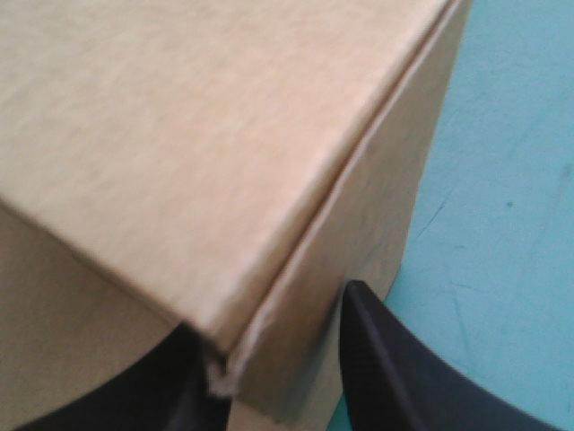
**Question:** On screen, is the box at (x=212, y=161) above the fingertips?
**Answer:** yes

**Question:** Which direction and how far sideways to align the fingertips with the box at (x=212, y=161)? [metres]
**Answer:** 0.015m left

